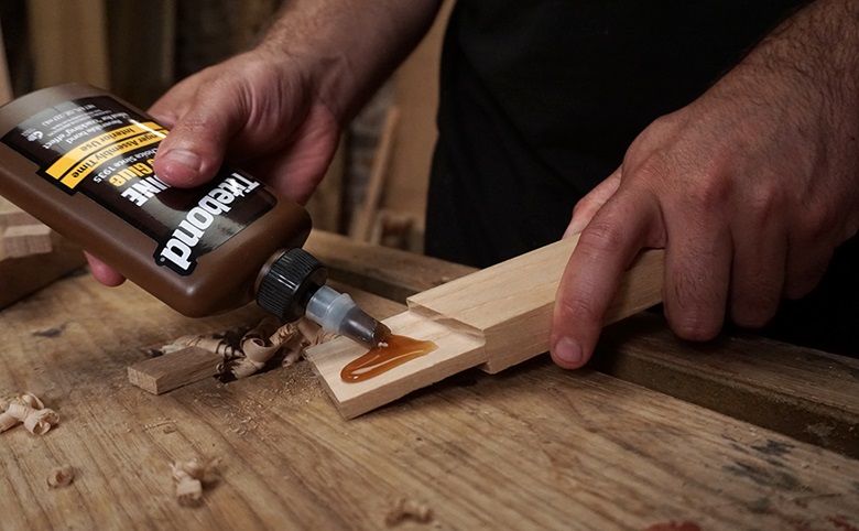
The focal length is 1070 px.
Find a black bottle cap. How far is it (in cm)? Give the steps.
Pixel: (291, 283)
Edge pixels: (269, 311), (312, 256)
Apparent size = sqrt((312 - 269)**2 + (311 - 256)**2) = 70 px
Real size ~ 2.9 cm
Distance from the camera = focal length * real size / apparent size = 1070 * 2.9 / 70 = 44.3 cm
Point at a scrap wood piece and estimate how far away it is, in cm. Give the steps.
Pixel: (480, 325)
Edge pixels: (325, 381), (662, 256)
Apparent size = sqrt((662 - 325)**2 + (381 - 256)**2) = 359 px
Real size ~ 15.0 cm
Distance from the camera = focal length * real size / apparent size = 1070 * 15.0 / 359 = 44.7 cm
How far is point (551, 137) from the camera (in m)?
0.646
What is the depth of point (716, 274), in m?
0.449
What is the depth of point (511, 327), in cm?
43.6
